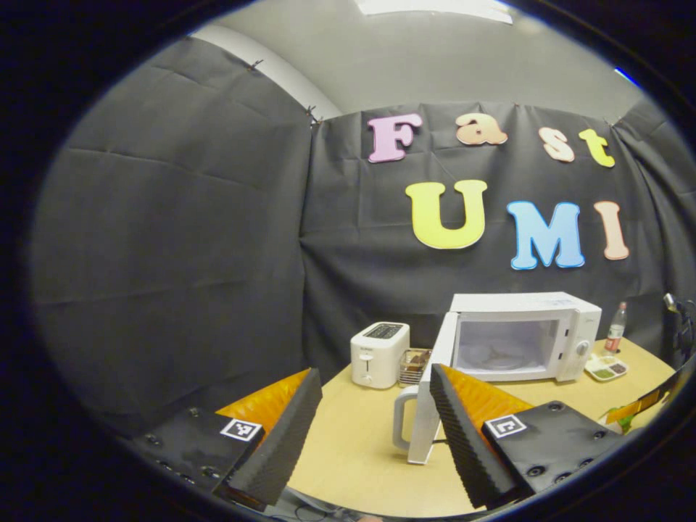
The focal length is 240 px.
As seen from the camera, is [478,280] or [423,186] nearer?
[478,280]

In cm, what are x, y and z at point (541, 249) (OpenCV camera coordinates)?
(80.0, -6.3, 72.0)

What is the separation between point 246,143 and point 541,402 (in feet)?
4.739

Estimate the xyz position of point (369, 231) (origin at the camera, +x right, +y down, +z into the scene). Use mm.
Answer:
(94, -149, 1021)

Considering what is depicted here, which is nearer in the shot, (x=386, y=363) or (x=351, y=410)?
(x=351, y=410)

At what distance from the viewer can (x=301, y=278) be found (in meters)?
1.065

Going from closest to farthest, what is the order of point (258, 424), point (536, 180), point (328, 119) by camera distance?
point (258, 424), point (536, 180), point (328, 119)

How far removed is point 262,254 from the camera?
88.7 cm

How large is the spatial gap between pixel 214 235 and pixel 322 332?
714 mm

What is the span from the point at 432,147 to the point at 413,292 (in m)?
0.808

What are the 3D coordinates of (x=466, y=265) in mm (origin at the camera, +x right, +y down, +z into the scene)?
(481, 20, 856)

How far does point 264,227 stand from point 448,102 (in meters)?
1.267

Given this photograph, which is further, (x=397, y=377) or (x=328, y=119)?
(x=328, y=119)

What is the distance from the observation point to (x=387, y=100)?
7.454 ft

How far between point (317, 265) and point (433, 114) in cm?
113.8

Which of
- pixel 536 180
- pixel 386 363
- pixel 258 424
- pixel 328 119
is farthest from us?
pixel 328 119

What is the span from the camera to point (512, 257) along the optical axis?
779 mm

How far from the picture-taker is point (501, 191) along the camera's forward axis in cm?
81.0

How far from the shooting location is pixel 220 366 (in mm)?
638

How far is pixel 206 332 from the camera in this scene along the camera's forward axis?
0.633 m

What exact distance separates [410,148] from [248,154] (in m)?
0.773

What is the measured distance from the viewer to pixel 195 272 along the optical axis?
2.075 ft

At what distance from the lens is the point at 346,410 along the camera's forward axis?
0.482 m
